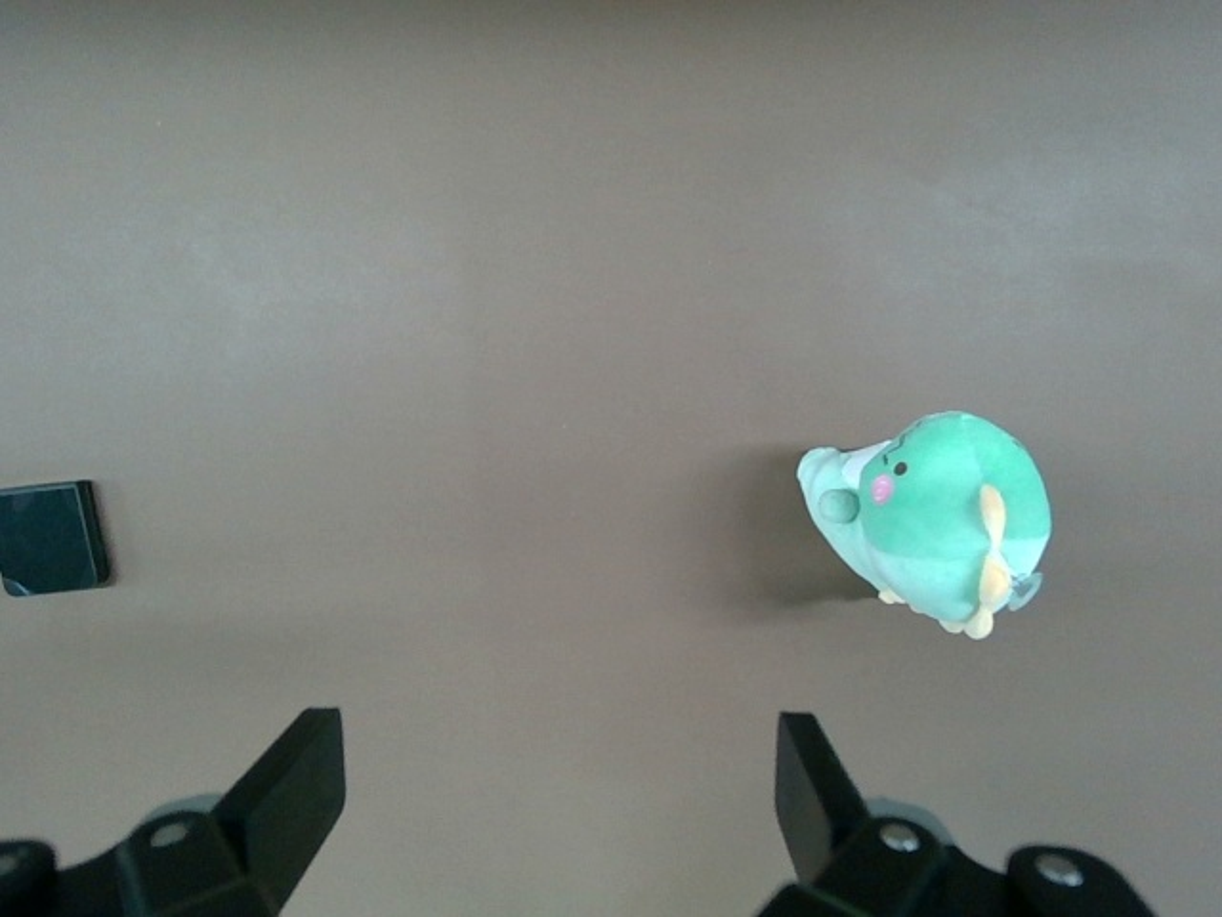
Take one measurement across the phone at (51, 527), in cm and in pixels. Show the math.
Physical size ≈ 8.7 cm
Edge pixels: (47, 483), (58, 593)
Size in the image = √((58 - 47)² + (593 - 483)²) = 111 px
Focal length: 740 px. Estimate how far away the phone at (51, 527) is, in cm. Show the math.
Depth = focal length × physical size / size in the image = 740 × 8.7 / 111 = 58.0 cm
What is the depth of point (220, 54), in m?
0.53
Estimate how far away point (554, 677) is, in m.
0.60
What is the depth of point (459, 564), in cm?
58.9
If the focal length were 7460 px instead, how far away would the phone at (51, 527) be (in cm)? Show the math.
Depth = focal length × physical size / size in the image = 7460 × 8.7 / 111 = 584.7 cm
